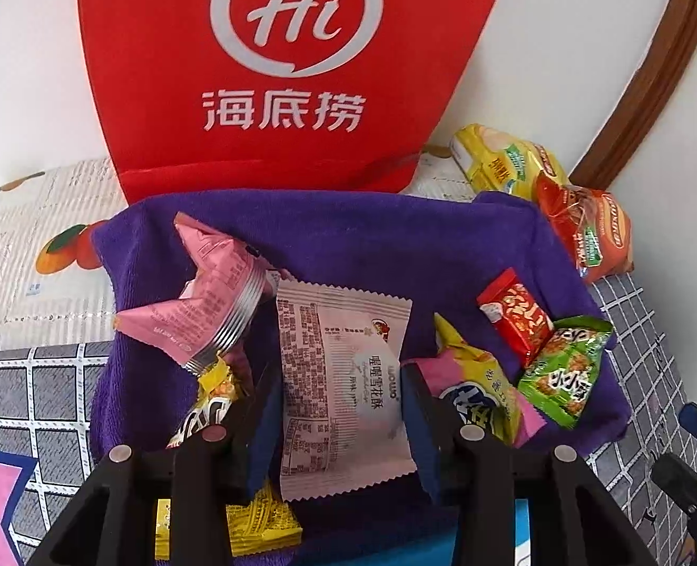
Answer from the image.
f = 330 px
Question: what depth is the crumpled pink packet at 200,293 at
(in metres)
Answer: 0.130

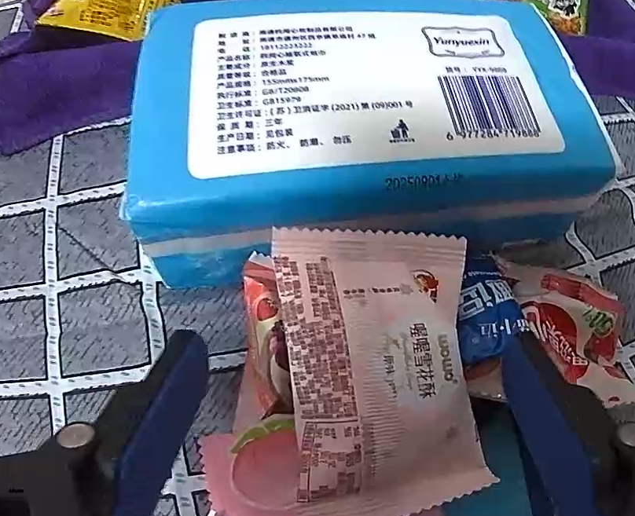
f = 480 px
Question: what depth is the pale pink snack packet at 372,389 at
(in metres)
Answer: 0.111

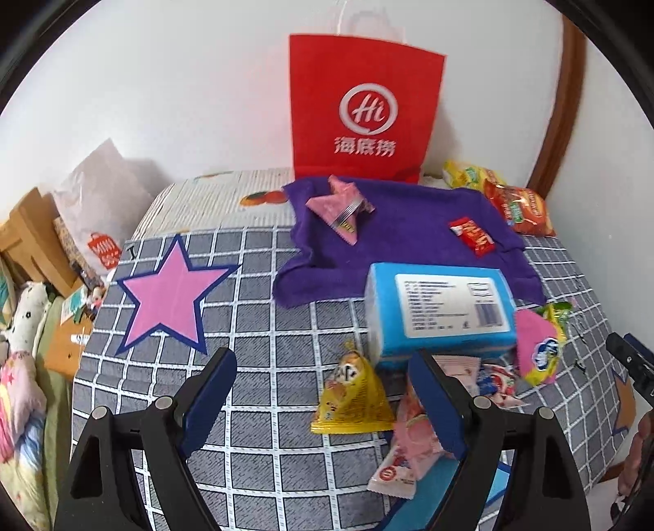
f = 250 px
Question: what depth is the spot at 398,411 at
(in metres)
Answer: 0.197

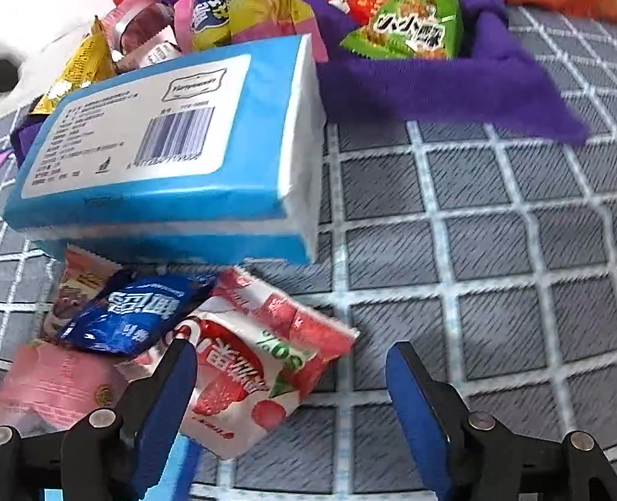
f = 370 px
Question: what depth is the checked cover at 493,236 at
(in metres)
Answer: 0.144

